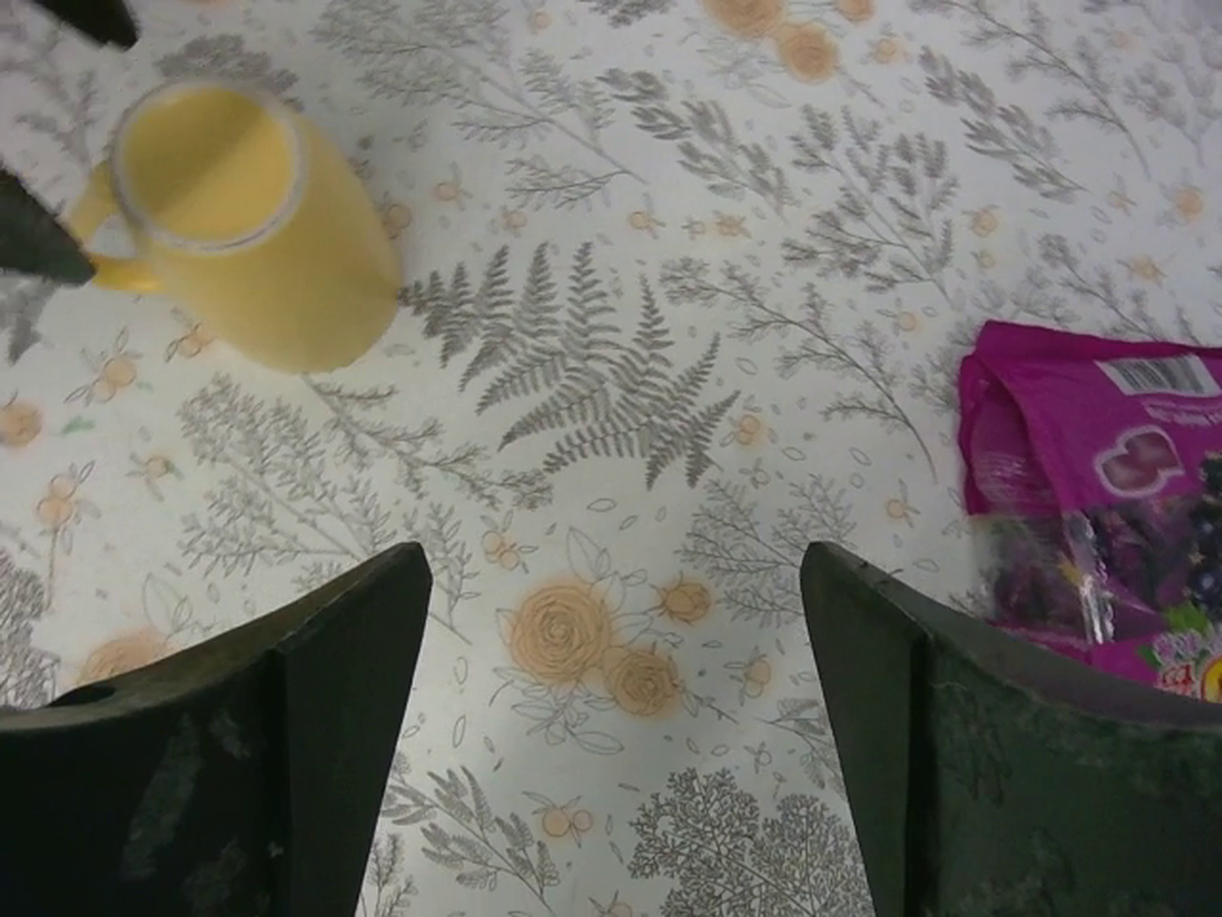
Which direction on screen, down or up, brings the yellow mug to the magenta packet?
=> Down.
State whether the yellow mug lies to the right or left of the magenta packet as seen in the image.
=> Left.
